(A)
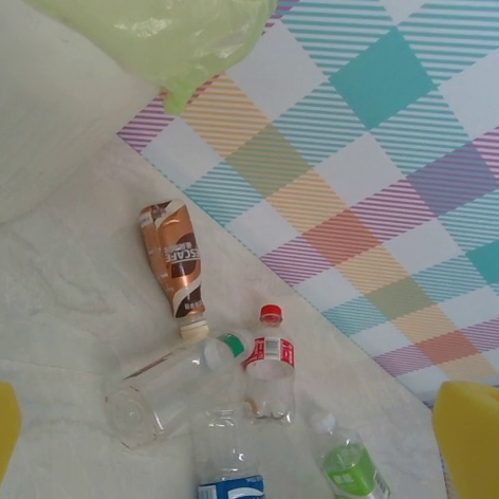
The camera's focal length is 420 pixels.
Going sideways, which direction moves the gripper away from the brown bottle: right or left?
right
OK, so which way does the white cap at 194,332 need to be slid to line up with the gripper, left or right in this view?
right
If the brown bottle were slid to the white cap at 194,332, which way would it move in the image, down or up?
down
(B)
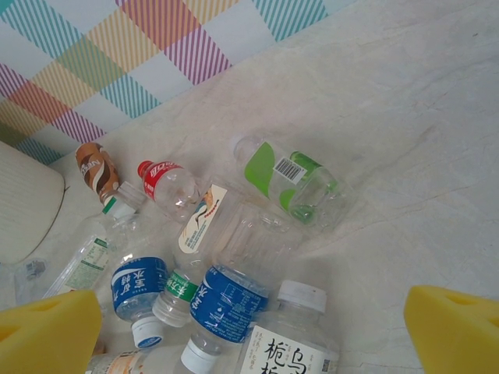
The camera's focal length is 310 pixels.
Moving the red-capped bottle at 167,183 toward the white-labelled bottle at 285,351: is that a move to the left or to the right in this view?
right
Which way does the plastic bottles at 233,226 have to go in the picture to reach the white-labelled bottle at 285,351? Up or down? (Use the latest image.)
down
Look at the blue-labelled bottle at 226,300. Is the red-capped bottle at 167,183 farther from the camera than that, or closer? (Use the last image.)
farther
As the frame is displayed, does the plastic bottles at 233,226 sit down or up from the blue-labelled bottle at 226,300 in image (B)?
up
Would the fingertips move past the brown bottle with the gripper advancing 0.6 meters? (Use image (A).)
yes
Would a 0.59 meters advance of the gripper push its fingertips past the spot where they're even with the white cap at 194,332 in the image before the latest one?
yes
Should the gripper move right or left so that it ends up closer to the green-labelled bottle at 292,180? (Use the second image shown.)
right
